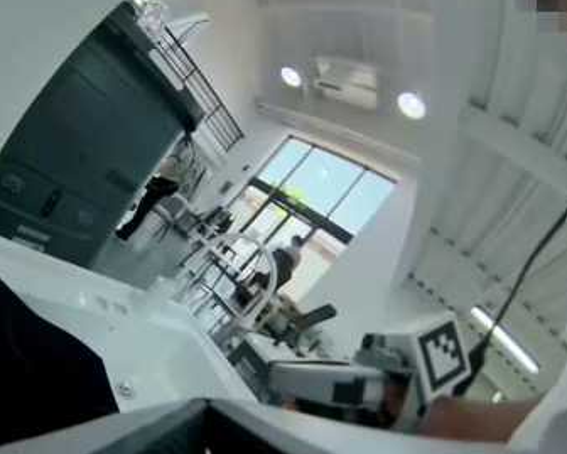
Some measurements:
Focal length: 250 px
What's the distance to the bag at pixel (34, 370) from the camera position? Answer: 0.16m.
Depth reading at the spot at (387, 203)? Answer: 5.63m.
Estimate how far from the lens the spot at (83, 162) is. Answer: 0.55m.
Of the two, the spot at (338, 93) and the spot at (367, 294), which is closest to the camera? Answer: The spot at (367, 294).
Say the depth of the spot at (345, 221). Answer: 5.93m.
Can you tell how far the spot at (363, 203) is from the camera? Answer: 5.99m.
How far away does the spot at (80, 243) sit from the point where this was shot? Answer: 0.63m.
